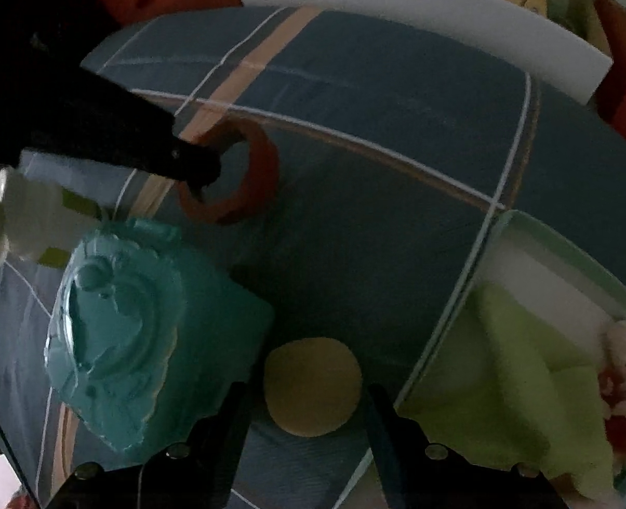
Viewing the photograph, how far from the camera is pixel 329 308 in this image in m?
0.162

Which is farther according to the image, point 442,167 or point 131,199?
point 131,199

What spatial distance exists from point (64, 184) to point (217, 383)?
0.880ft

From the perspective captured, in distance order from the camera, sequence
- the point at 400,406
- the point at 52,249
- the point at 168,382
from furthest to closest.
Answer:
the point at 52,249 > the point at 400,406 > the point at 168,382

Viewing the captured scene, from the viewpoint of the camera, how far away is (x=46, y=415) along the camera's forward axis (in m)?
0.178

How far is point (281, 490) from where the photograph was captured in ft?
0.452

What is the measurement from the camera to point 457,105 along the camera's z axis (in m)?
0.186

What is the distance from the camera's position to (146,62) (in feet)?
0.875

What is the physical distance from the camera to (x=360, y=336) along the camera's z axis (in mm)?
155

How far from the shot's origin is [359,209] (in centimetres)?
17.5

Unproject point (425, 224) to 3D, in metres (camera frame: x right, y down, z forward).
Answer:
(0.061, -0.017, 0.166)

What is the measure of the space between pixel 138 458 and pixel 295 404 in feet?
0.266

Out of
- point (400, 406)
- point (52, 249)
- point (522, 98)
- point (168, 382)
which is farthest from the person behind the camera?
point (522, 98)

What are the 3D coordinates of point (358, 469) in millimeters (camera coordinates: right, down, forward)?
(24, 105, 132)

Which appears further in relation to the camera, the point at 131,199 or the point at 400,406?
the point at 131,199

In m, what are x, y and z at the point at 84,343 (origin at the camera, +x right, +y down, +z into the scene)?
(-0.082, 0.028, 0.090)

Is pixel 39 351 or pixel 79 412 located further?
pixel 39 351

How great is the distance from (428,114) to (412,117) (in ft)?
0.039

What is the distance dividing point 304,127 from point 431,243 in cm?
10.9

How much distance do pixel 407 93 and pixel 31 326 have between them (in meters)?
0.367

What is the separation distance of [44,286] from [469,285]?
0.328 meters

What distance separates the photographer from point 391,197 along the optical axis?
0.174 m

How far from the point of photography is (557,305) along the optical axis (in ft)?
0.447
